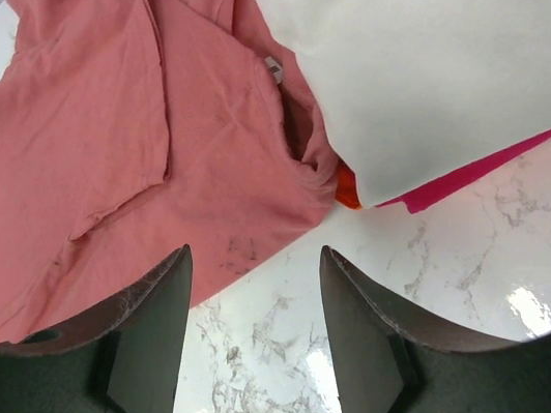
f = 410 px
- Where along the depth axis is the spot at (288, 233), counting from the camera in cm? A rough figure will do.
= 26
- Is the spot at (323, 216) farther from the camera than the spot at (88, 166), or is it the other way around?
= spot at (88, 166)
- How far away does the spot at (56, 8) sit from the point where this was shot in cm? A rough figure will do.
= 38
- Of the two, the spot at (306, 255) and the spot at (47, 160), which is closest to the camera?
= spot at (306, 255)
